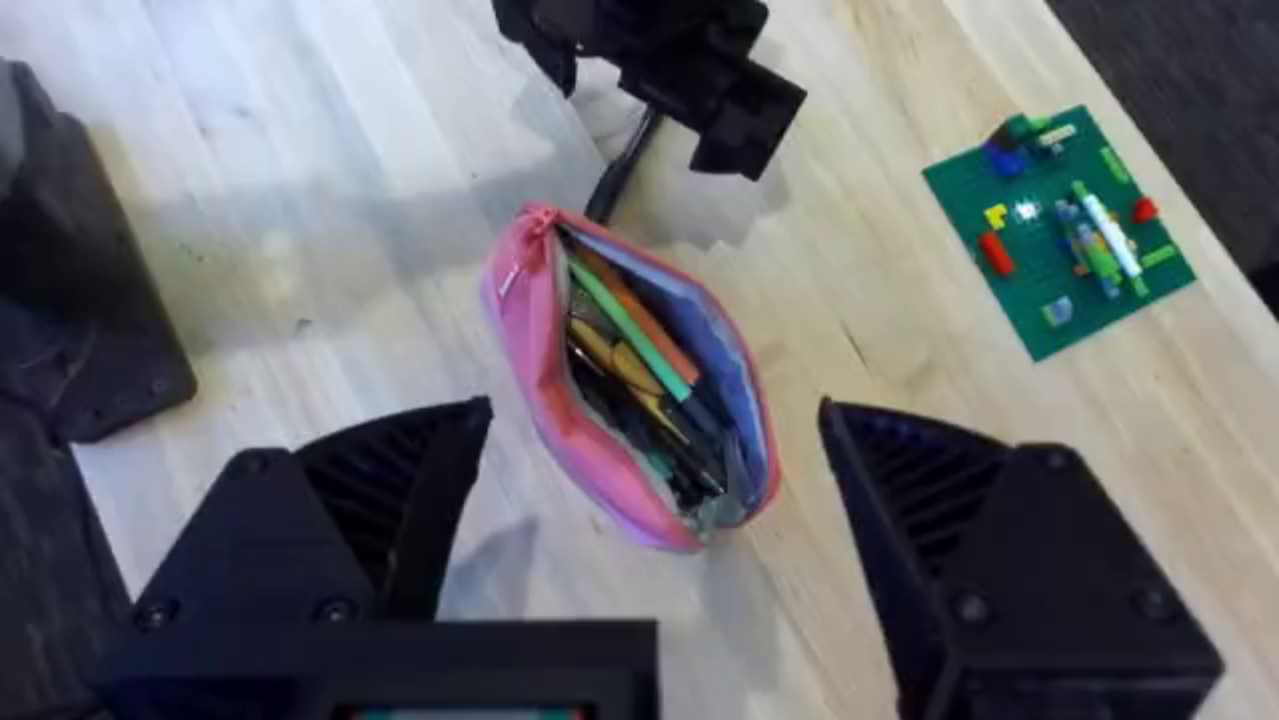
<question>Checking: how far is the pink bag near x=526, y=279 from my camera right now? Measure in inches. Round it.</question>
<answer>Approximately 16 in.</answer>
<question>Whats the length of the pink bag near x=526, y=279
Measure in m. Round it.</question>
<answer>Approximately 0.21 m.</answer>
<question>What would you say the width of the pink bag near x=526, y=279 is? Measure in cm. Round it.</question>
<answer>Approximately 12 cm.</answer>
